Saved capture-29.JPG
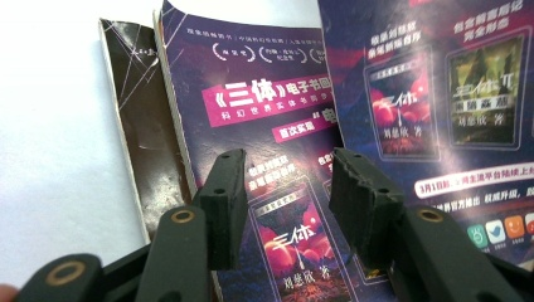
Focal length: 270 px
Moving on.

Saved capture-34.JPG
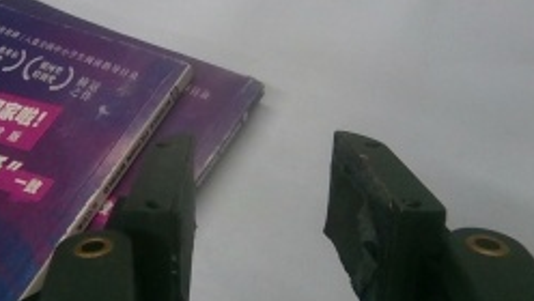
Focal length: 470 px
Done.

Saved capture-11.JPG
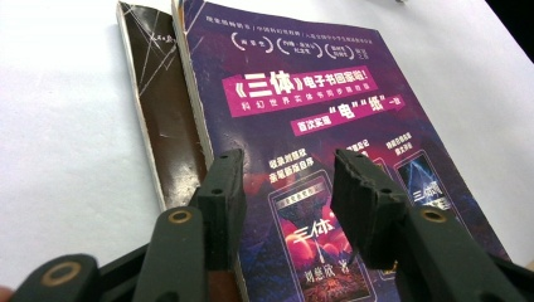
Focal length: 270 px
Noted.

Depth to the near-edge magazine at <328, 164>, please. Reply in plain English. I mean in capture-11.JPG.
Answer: 159 mm or so.
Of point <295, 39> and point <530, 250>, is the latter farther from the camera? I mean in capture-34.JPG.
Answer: nope
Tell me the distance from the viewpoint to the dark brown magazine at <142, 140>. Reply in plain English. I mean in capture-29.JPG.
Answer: 137 mm, roughly.
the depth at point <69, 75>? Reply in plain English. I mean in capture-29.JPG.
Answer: Estimated at 145 mm.
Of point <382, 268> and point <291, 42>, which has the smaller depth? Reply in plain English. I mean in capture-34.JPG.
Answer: Point <382, 268> is the nearer one.
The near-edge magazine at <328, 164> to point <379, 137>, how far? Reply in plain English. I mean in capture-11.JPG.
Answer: Around 52 mm, point to point.
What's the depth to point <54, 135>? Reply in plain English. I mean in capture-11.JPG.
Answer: Roughly 119 mm.
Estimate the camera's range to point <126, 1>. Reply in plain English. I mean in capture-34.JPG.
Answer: Around 252 mm.
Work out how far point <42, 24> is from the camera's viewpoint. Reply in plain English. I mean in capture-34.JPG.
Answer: About 220 mm from the camera.
